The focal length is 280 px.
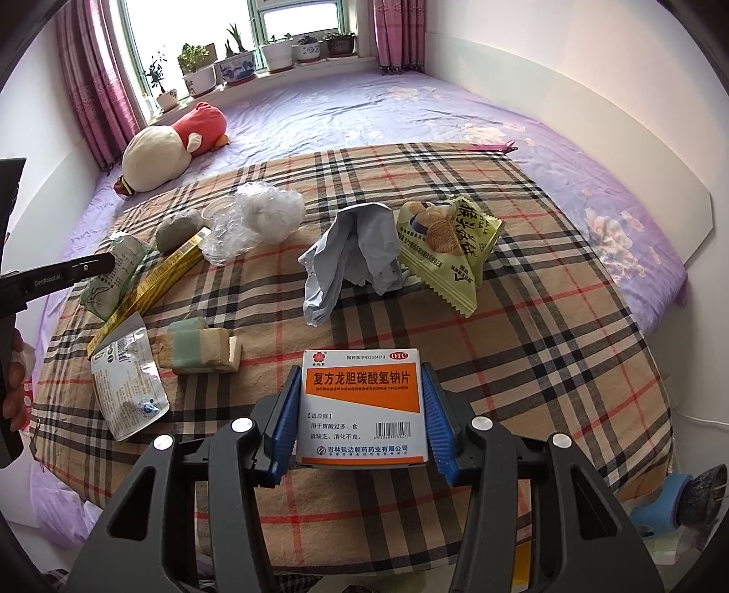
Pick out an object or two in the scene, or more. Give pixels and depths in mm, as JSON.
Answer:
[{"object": "green-beige block", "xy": [200, 351], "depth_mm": 126}, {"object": "silver pouch", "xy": [128, 379], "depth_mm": 126}, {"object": "green snack packet", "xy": [451, 245], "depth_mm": 132}, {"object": "orange-and-white medicine box", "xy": [362, 407], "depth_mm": 101}]

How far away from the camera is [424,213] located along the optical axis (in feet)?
0.46

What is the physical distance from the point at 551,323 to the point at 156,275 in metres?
0.29

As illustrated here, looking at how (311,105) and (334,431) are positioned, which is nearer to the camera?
(334,431)

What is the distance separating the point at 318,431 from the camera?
0.10 meters

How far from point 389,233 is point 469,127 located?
1053 millimetres

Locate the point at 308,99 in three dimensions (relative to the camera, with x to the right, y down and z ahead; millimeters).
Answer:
(-286, -1032, 1153)

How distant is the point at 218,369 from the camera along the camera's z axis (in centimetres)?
13.5

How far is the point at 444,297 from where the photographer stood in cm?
13.5

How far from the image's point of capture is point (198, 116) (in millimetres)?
790

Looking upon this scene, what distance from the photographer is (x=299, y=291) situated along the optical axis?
0.17 metres

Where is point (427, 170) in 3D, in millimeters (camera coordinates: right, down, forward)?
(65, -133, 260)

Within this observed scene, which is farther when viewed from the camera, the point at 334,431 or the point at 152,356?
the point at 152,356

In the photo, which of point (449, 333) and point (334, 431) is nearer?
point (334, 431)

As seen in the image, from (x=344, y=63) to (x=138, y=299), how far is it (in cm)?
182.7

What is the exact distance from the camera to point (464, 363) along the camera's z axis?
0.446ft

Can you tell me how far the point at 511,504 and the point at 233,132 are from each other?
1.40 meters

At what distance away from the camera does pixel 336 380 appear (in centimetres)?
10.8
